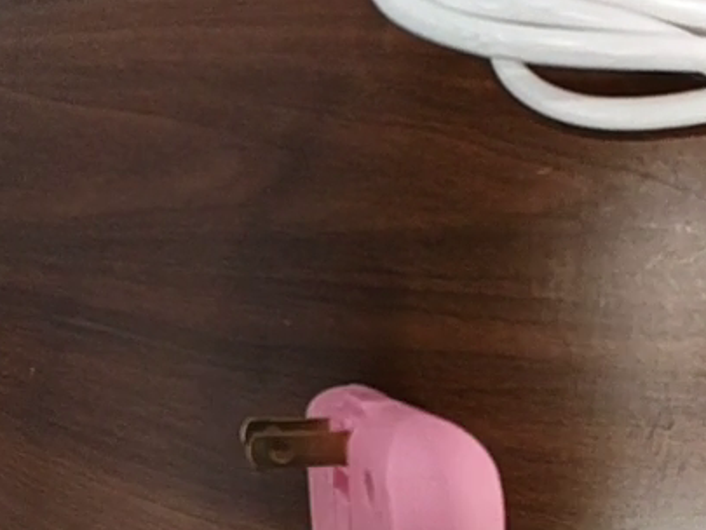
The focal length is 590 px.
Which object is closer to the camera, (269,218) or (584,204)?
(584,204)

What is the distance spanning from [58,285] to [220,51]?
0.085 m

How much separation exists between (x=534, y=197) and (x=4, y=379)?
17.3 cm

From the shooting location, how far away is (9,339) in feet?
0.565

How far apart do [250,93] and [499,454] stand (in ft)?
0.364

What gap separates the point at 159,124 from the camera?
6.25 inches

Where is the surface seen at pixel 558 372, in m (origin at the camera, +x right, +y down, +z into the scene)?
(0.046, 0.024, 0.126)

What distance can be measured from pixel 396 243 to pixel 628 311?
5.6cm

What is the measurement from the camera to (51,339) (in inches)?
6.56

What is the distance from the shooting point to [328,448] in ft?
0.297

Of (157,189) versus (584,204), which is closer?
(584,204)

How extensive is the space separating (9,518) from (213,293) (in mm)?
120

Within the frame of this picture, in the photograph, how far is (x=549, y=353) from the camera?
12.7cm

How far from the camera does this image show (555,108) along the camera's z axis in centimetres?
12.2

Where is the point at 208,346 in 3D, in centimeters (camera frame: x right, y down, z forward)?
(-3.8, 2.1, 15.0)

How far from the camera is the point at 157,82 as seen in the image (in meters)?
0.160

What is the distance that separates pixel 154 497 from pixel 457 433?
11.5 cm

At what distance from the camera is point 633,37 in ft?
0.320

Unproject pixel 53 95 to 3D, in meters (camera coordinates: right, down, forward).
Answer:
(-0.100, -0.056, 0.173)

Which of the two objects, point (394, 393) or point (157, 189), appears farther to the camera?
point (157, 189)

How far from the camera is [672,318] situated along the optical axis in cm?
11.9
